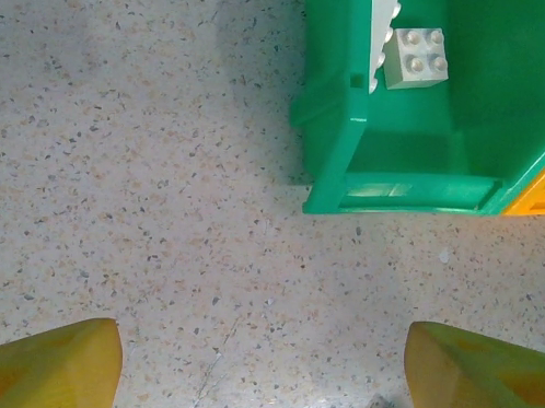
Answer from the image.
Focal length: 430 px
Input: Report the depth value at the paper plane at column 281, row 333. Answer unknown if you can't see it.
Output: unknown
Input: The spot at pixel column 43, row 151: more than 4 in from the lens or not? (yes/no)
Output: Yes
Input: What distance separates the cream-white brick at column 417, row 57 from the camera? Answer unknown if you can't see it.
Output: 9.8 in
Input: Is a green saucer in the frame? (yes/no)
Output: No
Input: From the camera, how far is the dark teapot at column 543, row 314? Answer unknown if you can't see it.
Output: unknown
